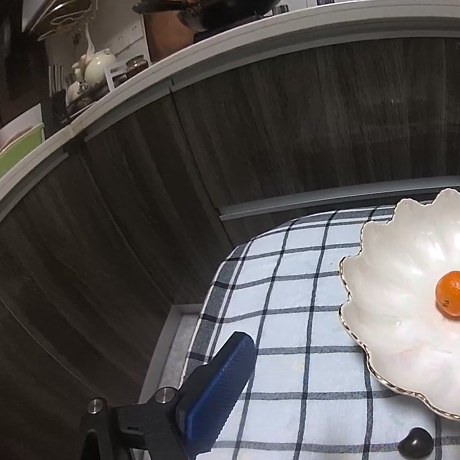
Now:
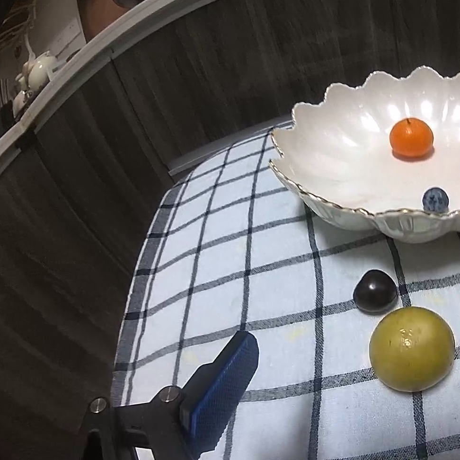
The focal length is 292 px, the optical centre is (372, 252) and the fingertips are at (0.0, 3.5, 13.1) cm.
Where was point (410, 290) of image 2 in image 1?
[444, 443]
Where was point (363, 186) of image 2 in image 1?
[420, 329]
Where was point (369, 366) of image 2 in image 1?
out of view
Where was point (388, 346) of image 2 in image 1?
out of view
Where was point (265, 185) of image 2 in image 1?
[325, 297]
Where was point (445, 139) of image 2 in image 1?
out of view
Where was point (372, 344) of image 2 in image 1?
out of view
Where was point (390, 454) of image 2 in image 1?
out of view
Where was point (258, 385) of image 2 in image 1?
out of view
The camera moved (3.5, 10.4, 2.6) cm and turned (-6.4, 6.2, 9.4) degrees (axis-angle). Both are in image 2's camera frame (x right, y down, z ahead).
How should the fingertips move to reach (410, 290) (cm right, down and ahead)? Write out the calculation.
Same point in image 1: (444, 443)
Lens distortion: too large to triangulate
Estimated depth ≈ 20.5 cm
Right of the camera = (x − centre x) × depth ÷ focal length = (410 − 372) × 20.5 ÷ 292 = 2.7 cm
Down from the camera = (y − centre y) × depth ÷ focal length = (290 − 252) × 20.5 ÷ 292 = 2.7 cm
From the fingertips = (right, down, depth) − fingertips = (2.7, 2.7, 20.5) − (0.0, 3.5, 13.1) = (2.7, -0.8, 7.4) cm
Between the fingers? no
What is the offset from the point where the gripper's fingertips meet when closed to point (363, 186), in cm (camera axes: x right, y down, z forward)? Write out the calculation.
Same point in image 1: (420, 329)
Lens distortion: small
Without the rotation = (420, 329) rotated by (6.4, -6.2, -9.4) degrees = (396, 288)
Parallax in y = 288 − 186 = 102 px
Pixels from centre = 288 − 252 = 36 px
Depth = (focal length × move down − pixels from centre × move ahead) ÷ parallax = (292 × 10.4 − 36 × 2.6) ÷ 102 = (3036.8 − 93.6) ÷ 102 = 2943.2 ÷ 102 = 28.9 cm
Right of the camera ≈ -0.9 cm
Down from the camera ≈ -6.7 cm
From the fingertips = (right, down, depth) − fingertips = (-0.9, -6.7, 28.9) − (0.0, 3.5, 13.1) = (-0.9, -10.2, 15.8) cm
Between the fingers? no
